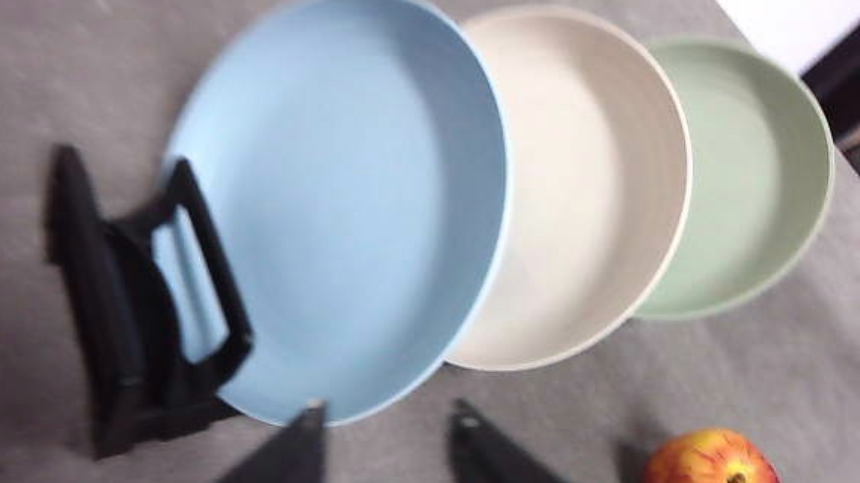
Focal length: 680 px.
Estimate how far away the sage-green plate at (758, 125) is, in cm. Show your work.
True size ≈ 17.8 cm
Edges: (732, 305), (744, 47)
Size in pixels = √((744 - 732)² + (305 - 47)²) = 258 px
Distance from the camera = focal length × true size / size in pixels = 680 × 17.8 / 258 = 46.9 cm
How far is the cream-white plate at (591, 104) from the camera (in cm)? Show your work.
True size ≈ 18.4 cm
Edges: (565, 356), (582, 12)
Size in pixels = √((582 - 565)² + (356 - 12)²) = 344 px
Distance from the camera = focal length × true size / size in pixels = 680 × 18.4 / 344 = 36.4 cm
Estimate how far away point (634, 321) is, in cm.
53.4
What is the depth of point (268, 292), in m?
0.35
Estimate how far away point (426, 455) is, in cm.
39.0
